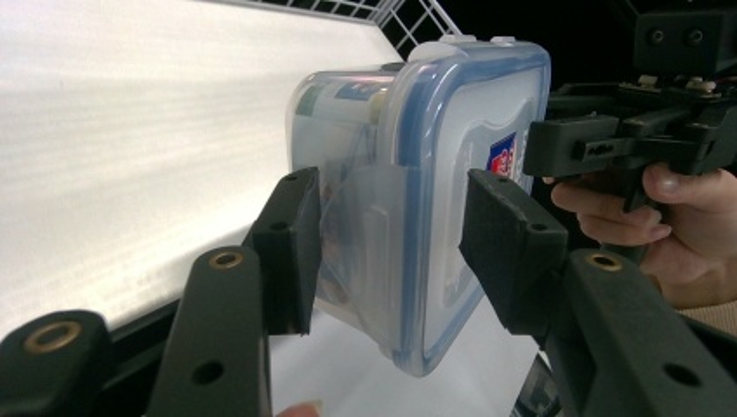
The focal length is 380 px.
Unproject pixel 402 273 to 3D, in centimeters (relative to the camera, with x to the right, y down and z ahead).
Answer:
(1.1, 1.9, 11.1)

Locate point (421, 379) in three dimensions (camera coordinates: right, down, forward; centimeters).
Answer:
(6.4, 20.0, 43.5)

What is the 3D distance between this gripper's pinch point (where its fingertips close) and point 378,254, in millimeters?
11

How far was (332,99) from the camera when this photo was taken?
0.402ft

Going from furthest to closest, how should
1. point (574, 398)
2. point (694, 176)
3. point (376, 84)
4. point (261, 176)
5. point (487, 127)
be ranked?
point (261, 176) > point (694, 176) > point (487, 127) > point (376, 84) > point (574, 398)

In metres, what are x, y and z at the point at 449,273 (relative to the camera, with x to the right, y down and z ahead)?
(0.030, 0.024, 0.136)

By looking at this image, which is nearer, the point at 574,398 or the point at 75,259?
the point at 574,398

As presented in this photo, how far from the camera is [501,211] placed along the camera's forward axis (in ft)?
0.284

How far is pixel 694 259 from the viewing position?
0.743 feet

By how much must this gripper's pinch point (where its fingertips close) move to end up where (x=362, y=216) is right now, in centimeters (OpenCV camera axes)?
(-1.2, -0.4, 0.5)

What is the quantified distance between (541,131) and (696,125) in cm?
6.5

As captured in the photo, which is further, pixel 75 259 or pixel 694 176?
pixel 75 259

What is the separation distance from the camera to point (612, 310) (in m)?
0.059

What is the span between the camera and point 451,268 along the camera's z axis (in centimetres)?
13.6

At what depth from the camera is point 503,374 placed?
1.780ft

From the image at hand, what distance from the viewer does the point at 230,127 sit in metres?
0.437

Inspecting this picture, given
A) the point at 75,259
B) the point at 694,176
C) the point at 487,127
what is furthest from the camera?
the point at 75,259

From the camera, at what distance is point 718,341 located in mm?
66

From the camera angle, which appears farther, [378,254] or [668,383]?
[378,254]

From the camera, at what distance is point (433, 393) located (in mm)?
437

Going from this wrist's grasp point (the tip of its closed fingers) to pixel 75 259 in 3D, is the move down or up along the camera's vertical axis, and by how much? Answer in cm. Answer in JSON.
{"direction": "down", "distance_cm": 3.2}

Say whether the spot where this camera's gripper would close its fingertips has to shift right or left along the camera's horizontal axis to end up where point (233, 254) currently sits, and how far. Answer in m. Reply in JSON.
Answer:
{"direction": "left", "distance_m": 0.037}

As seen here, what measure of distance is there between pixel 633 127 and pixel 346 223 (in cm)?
13.0

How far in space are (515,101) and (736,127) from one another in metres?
0.108

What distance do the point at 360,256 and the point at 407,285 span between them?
1.9 cm

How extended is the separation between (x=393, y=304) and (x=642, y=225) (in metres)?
0.168

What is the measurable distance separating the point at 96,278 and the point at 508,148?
0.298 metres
